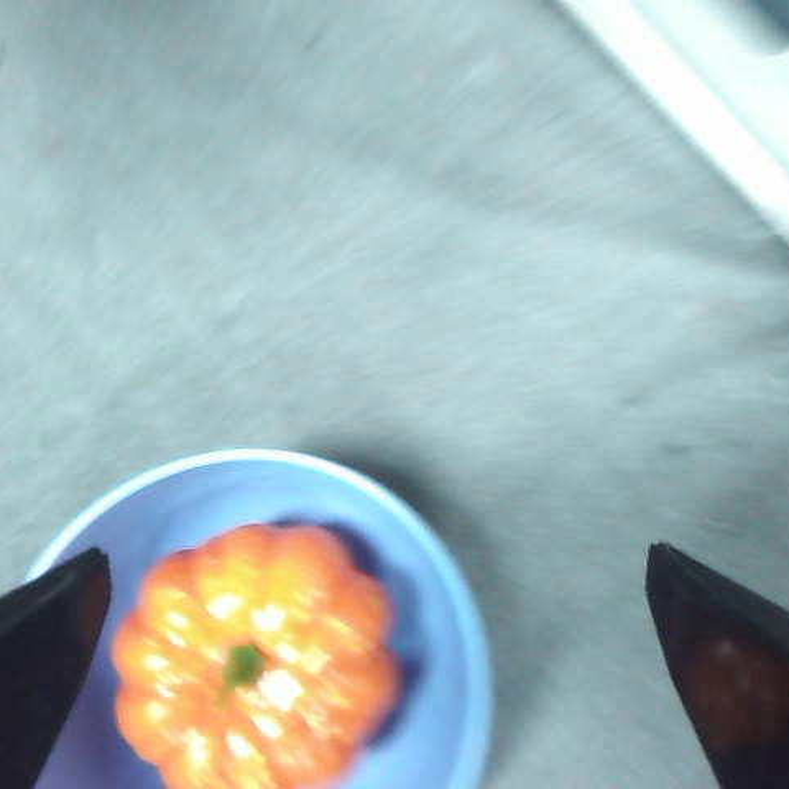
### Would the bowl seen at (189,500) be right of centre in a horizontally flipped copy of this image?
yes

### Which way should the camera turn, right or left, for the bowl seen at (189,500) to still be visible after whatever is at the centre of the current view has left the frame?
left

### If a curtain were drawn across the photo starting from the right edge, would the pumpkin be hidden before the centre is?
no

